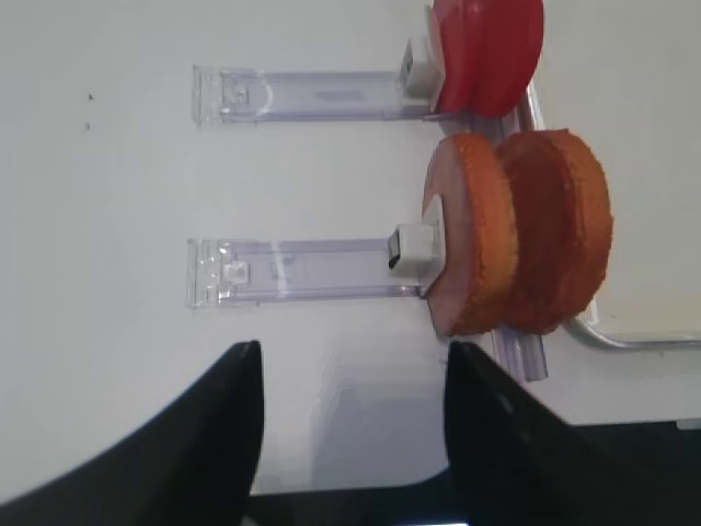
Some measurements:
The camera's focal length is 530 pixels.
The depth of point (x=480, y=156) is 0.22 m.
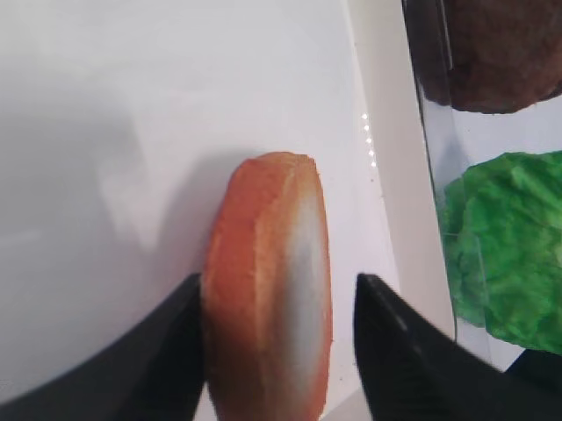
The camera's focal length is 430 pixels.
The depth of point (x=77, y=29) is 0.13 m.
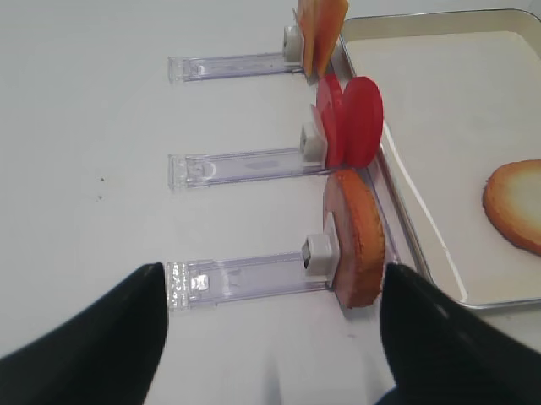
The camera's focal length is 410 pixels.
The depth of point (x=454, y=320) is 0.09 m.
